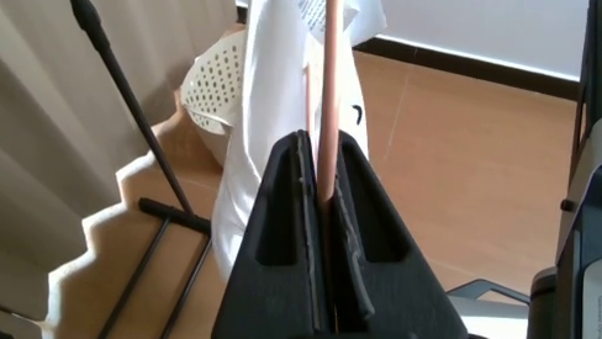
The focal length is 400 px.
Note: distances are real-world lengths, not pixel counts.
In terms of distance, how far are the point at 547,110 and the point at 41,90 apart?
1.591m

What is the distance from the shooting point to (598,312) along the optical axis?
28.0 centimetres

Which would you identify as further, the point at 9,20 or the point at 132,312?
the point at 132,312

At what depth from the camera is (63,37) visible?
37.45 inches

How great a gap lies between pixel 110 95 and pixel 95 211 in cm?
38.4

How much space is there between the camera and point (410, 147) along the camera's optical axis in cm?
140.5

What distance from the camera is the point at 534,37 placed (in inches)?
55.35

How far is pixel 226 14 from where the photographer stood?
1.698 m

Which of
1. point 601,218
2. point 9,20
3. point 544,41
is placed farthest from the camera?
point 544,41

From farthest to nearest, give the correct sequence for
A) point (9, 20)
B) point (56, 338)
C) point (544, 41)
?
point (544, 41)
point (56, 338)
point (9, 20)

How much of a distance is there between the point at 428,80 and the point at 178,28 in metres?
0.958

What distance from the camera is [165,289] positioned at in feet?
3.868

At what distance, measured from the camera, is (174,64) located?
1.450m

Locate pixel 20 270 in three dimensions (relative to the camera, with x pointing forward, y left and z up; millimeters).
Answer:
(1042, 747, -270)

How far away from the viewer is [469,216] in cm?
124.8

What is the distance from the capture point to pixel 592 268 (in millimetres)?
299

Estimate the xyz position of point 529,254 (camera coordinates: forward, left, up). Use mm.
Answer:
(1171, -649, -241)

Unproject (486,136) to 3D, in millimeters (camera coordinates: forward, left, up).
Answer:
(1413, -640, 116)

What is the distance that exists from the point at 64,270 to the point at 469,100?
149.6 centimetres

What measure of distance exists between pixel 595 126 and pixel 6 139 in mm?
1080

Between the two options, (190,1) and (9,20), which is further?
(190,1)

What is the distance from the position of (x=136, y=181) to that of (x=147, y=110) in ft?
0.841

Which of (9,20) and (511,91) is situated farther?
(511,91)
